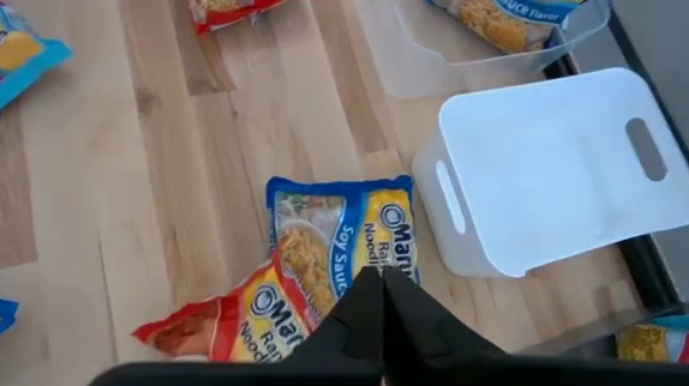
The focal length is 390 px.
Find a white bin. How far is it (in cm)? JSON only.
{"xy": [561, 168], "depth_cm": 38.1}
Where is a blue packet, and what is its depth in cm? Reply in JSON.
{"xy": [351, 245], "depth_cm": 29.4}
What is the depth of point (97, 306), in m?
0.283
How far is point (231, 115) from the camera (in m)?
0.341
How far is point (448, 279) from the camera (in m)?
0.338
